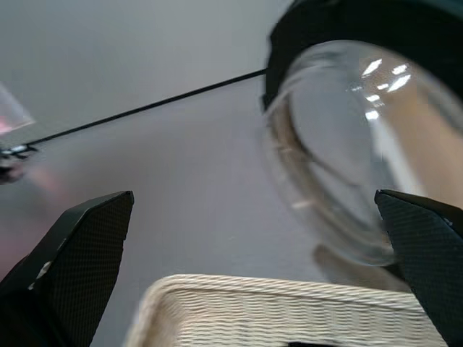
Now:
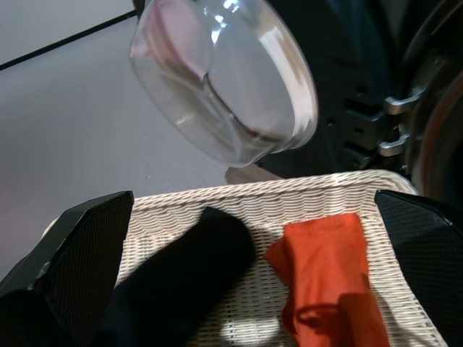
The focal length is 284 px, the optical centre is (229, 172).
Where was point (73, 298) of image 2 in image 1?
on the gripper
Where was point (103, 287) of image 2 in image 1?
on the gripper
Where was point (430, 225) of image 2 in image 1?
on the gripper
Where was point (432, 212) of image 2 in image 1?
on the gripper
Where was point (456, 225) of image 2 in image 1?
on the gripper
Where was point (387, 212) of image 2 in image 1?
on the gripper
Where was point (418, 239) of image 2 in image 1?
on the gripper
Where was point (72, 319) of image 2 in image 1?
on the gripper
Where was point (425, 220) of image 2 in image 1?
on the gripper
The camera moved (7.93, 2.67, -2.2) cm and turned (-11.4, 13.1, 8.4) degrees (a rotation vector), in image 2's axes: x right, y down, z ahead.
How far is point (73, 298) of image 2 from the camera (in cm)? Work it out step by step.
In image 1: it moves with the camera, so can't triangulate
Depth by eye ≈ 6.7 cm
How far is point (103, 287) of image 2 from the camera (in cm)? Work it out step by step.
In image 1: it moves with the camera, so can't triangulate
Depth by eye ≈ 8.0 cm
